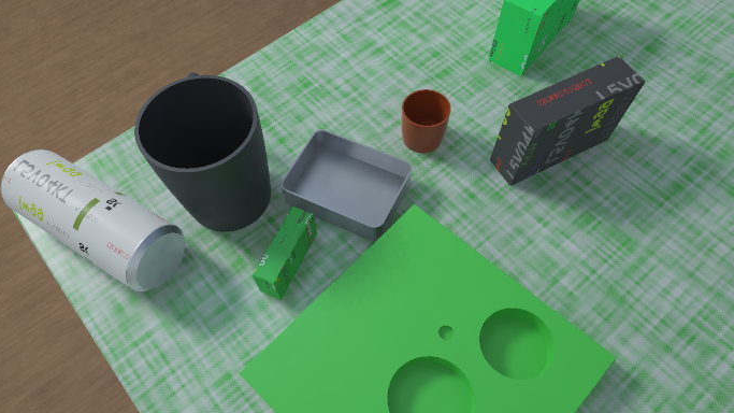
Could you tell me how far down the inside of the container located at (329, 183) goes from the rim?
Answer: 20 mm
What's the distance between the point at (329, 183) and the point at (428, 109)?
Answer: 104 mm
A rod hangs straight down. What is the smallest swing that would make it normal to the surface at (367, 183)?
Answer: 0 degrees
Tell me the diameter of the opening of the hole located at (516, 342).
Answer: 48 mm
